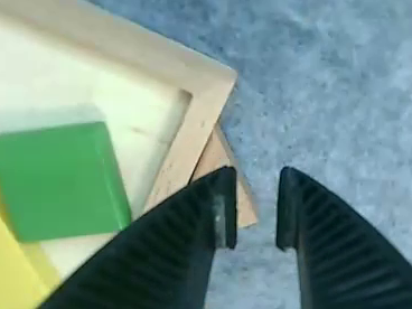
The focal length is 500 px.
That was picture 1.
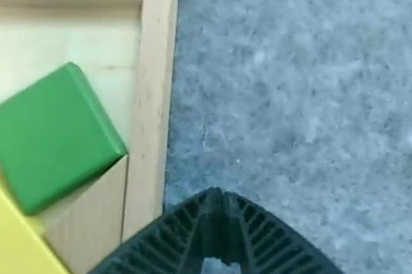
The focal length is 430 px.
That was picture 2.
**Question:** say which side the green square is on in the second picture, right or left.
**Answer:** Left

